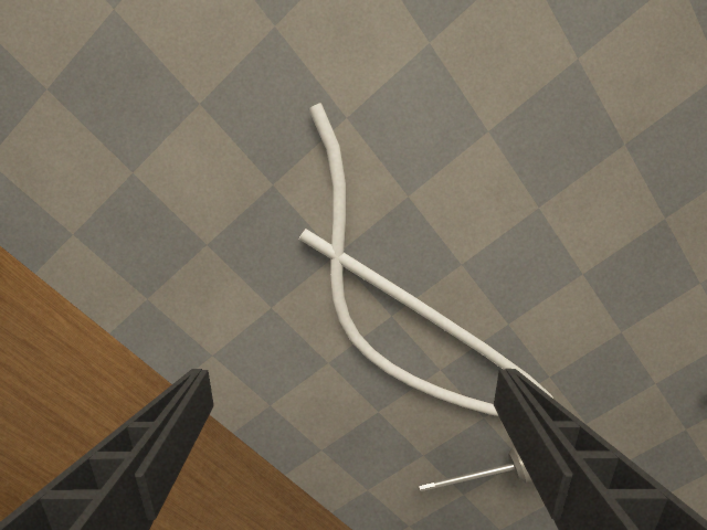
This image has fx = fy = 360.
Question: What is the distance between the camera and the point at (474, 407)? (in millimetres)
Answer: 217 mm

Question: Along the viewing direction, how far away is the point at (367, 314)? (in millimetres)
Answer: 202 mm

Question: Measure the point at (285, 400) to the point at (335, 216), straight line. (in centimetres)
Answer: 12.0 cm

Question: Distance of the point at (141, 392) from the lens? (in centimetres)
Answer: 115.3 cm

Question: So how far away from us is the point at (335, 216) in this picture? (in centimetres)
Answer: 17.7 cm

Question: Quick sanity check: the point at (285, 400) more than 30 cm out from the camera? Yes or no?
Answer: no

